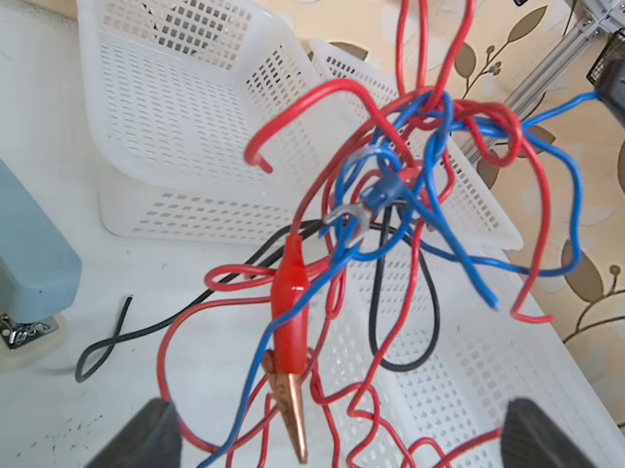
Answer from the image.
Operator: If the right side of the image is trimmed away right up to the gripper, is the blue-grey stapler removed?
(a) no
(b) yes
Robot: a
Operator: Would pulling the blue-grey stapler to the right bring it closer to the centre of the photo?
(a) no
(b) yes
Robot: b
